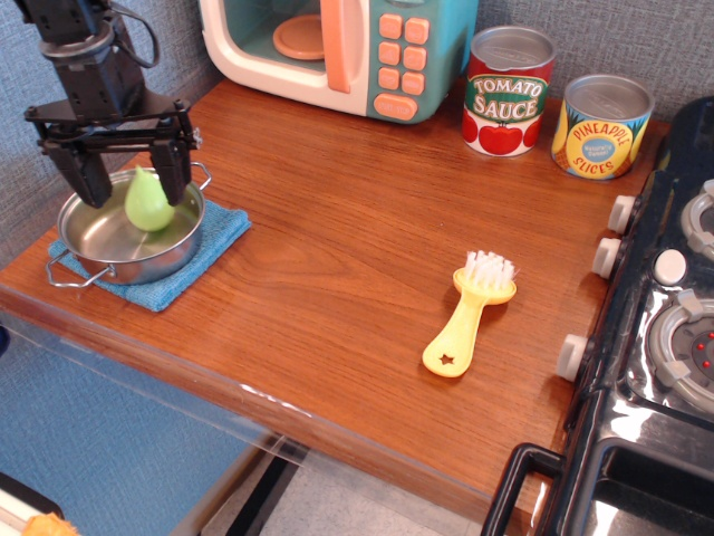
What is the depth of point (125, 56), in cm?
39.8
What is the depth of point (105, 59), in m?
0.37
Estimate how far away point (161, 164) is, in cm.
41.1
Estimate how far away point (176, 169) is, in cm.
41.3
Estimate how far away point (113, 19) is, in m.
0.39
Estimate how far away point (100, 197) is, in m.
0.45
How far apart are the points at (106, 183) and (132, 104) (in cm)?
7.4
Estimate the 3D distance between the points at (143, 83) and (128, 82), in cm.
1.9
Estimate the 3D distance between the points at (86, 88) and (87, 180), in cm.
7.0
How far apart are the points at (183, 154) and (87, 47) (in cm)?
8.3
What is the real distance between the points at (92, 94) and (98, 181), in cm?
7.7
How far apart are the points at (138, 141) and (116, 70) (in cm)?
4.3
